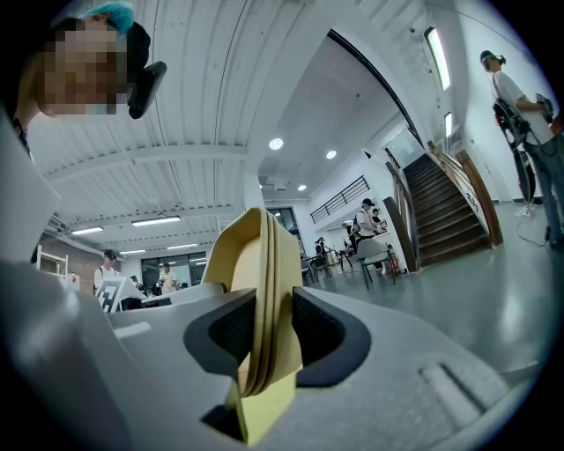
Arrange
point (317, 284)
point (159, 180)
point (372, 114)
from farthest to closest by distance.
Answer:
point (372, 114) > point (317, 284) > point (159, 180)

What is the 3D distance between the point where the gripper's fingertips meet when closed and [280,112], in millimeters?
1723

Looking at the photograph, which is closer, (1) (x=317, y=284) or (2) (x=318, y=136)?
(1) (x=317, y=284)

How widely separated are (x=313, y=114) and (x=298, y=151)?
1.741 m

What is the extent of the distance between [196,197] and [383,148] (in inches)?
287.99

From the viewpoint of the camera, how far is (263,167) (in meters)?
5.842

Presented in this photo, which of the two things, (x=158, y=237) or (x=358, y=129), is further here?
(x=358, y=129)

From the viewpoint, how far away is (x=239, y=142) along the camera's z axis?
5.721 feet

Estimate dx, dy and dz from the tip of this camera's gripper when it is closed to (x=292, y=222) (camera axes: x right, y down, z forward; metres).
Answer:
(0.736, -0.038, 7.201)

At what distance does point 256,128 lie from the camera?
149.7 centimetres

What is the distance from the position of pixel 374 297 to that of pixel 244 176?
8.771 ft

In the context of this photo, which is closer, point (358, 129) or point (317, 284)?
point (317, 284)

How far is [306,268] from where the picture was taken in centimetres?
378.1

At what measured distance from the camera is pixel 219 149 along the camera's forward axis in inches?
64.84

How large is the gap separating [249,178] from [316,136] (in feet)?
14.324

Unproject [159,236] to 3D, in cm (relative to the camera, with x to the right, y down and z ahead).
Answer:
(-408.8, 49.2, 361.1)

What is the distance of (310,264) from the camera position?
3850 mm

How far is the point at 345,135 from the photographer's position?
16.084ft

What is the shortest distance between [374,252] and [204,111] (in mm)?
2892

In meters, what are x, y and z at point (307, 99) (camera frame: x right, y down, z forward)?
(0.893, -3.878, 3.280)

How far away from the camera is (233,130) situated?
5.046 feet

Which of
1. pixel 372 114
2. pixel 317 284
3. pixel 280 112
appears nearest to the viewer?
pixel 280 112

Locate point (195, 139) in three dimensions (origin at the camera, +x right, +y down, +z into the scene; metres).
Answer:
(-1.130, -1.116, 1.448)

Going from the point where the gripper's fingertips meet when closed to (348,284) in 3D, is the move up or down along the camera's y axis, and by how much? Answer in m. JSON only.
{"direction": "down", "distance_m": 1.239}

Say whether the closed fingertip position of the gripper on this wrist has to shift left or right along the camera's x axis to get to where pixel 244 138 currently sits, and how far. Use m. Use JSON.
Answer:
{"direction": "left", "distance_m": 0.490}

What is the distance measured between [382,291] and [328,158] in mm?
6350

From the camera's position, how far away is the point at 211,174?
219.2cm
